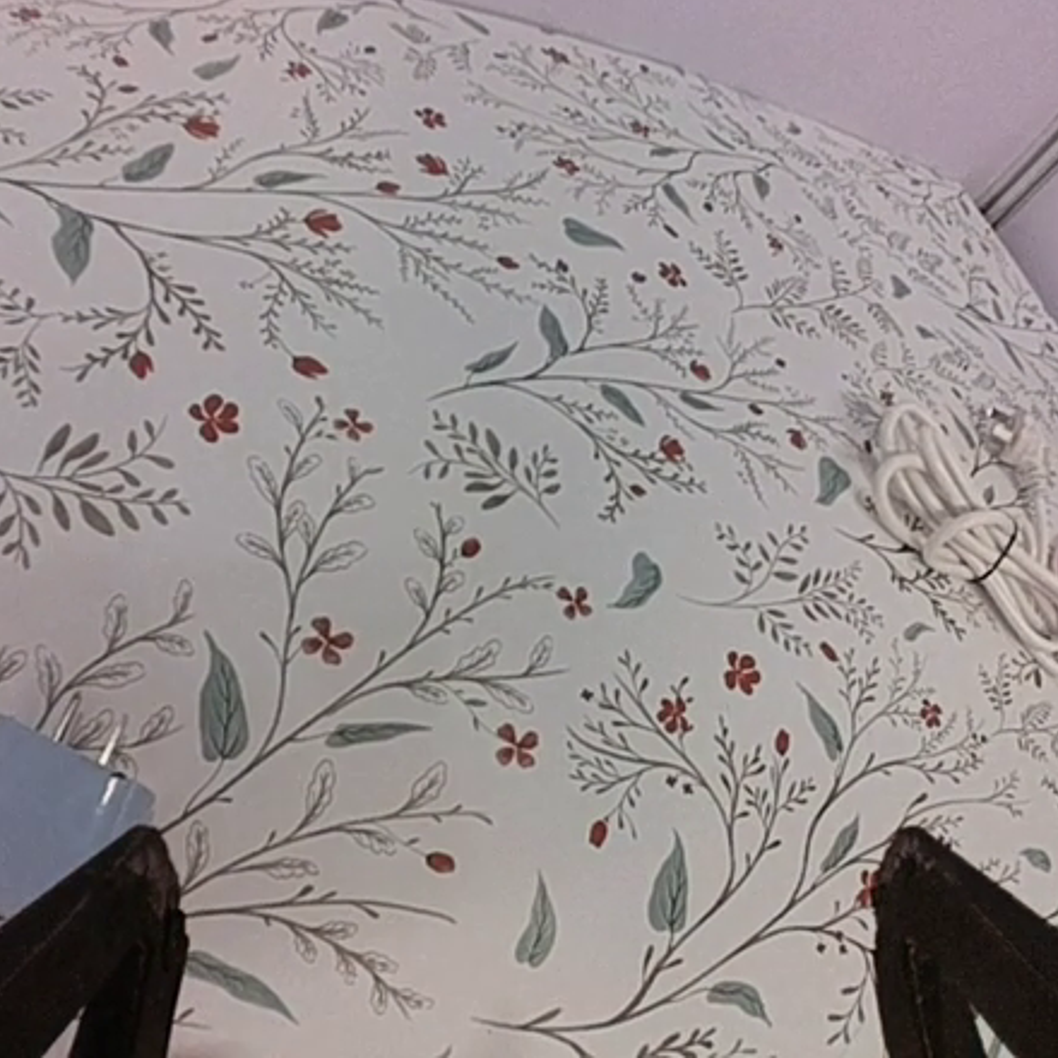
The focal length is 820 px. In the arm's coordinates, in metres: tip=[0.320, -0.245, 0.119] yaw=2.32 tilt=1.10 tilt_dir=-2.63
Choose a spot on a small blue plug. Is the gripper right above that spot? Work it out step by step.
Small blue plug: pixel (32, 813)
Where the gripper would land: (328, 925)
Gap right in the picture ≈ -0.073 m
Gap up in the picture ≈ 0.012 m
Picture right, in the arm's axes = (cos(yaw), sin(yaw)) = (cos(2.32), sin(2.32)) = (-0.681, 0.732)
Picture up, in the arm's axes = (-sin(yaw), cos(yaw)) = (-0.732, -0.681)
Move = gap right * picture right + gap up * picture up = -0.073 * (-0.681, 0.732) + 0.012 * (-0.732, -0.681) = (0.041, -0.062) m
Goal = tip + move = (0.320, -0.245) + (0.041, -0.062) = (0.361, -0.307) m
Length of the move = sqrt(0.041^2 + (-0.062)^2) = 0.074 m
Lined up (within 0.02 m)? 0.074 >= 0.02, so no
